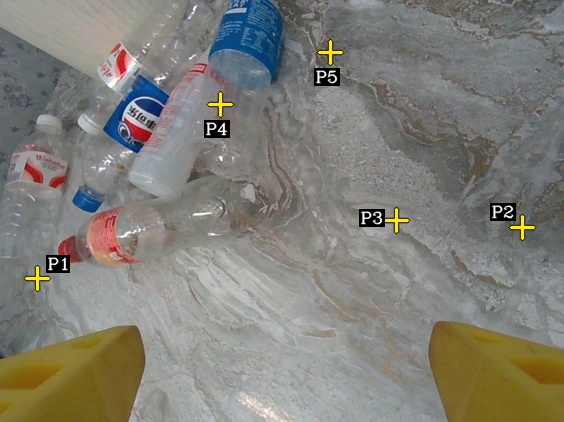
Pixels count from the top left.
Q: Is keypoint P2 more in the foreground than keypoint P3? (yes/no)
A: yes
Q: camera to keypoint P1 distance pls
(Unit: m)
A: around 0.481 m
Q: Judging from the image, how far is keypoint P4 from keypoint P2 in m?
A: around 0.287 m
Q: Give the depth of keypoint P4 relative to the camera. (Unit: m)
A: around 0.358 m
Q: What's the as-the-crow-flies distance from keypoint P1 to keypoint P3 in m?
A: around 0.494 m
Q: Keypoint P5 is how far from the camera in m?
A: around 0.337 m
